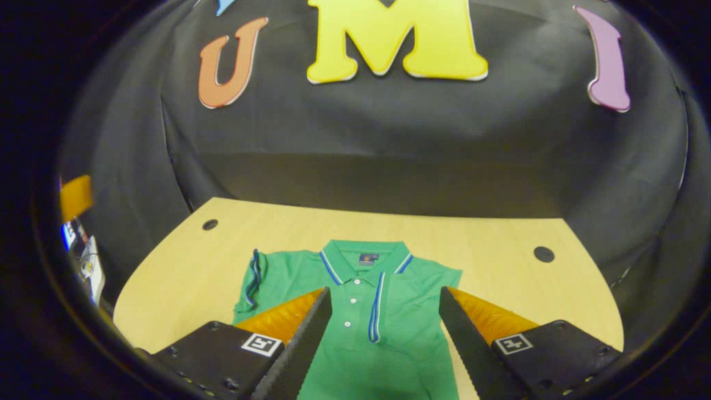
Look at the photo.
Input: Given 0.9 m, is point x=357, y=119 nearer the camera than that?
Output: Yes
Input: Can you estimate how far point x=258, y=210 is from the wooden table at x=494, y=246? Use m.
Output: 0.608 m
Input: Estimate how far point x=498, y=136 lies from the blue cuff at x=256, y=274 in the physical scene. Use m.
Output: 0.534 m
